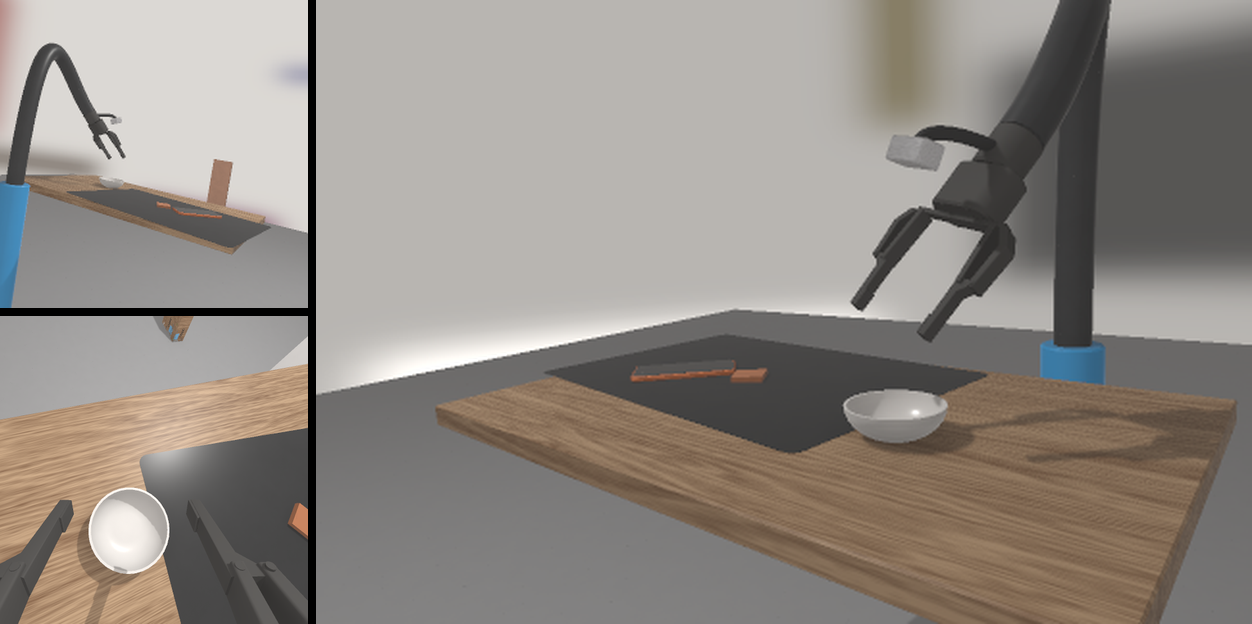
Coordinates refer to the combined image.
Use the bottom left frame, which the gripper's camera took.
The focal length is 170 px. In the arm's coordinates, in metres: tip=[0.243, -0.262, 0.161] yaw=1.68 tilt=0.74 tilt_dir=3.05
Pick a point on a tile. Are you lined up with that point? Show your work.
Tile: at (304, 521)
Going straight down, the gripper lands at: (116, 513)
Gap right in the image ≈ 0.334 m
Gap up in the image ≈ -0.012 m
Image right, in the arm's axes = (cos(yaw), sin(yaw)) = (cos(1.68), sin(1.68)) = (-0.109, 0.994)
Image up, in the arm's axes = (-sin(yaw), cos(yaw)) = (-0.994, -0.109)
Move = gap right * image right + gap up * image up = 0.334 * (-0.109, 0.994) + (-0.012) * (-0.994, -0.109) = (-0.024, 0.333) m
Goal = tip + move = (0.243, -0.262) + (-0.024, 0.333) = (0.219, 0.071) m
Distance to move = sqrt((-0.024)^2 + 0.333^2) = 0.334 m
Lined up (within 0.02 m)? 0.334 >= 0.02, so no
